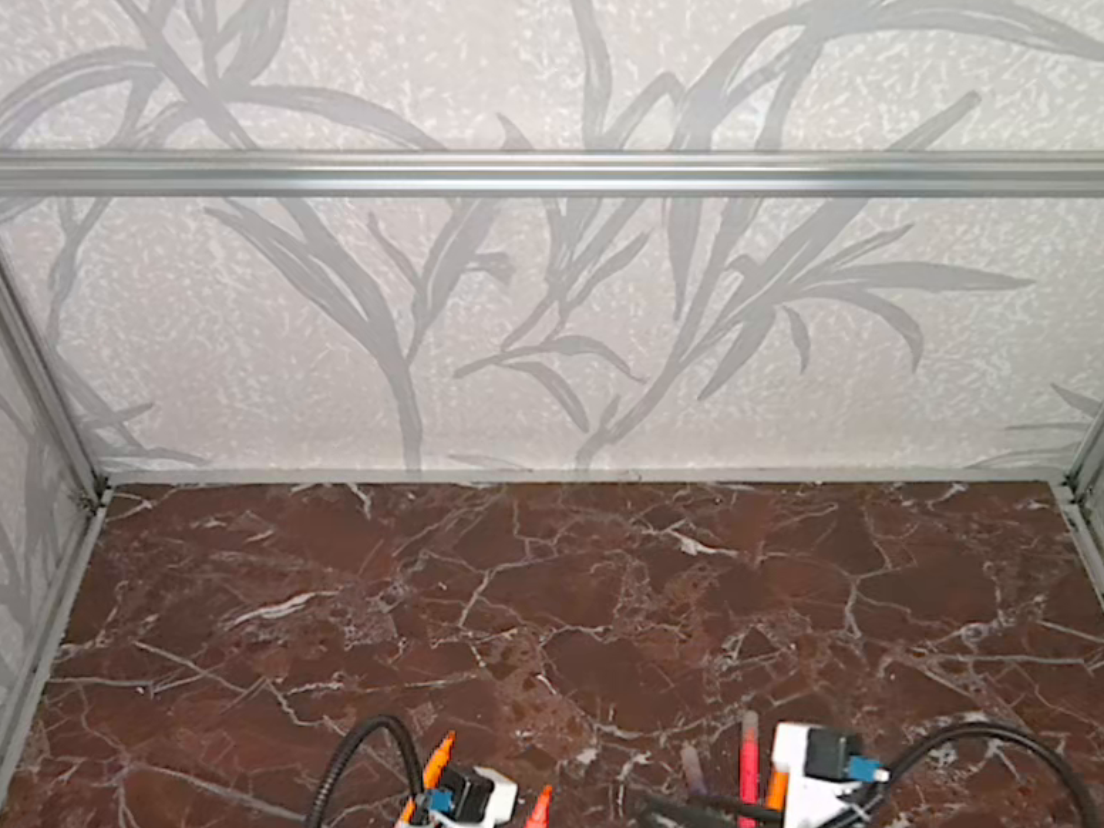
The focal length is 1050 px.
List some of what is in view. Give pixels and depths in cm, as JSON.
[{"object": "aluminium frame crossbar", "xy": [451, 175], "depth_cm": 97.5}]
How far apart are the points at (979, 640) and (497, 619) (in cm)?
50.6
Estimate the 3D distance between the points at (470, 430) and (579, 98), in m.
0.407
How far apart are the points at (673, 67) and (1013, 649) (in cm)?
66.5
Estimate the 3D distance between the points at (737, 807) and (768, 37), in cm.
64.9
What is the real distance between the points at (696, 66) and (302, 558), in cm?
63.7
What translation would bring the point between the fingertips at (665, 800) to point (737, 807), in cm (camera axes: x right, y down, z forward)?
5.1, 0.5, 0.0
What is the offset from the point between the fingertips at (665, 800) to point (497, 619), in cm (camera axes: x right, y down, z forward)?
-13.3, -10.8, 37.9
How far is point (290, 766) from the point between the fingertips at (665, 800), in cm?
42.6
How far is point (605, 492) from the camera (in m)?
1.228
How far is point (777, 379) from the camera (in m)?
1.184
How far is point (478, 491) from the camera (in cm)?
123.1
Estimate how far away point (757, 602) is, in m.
1.130
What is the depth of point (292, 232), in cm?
103.1
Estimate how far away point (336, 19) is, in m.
0.880
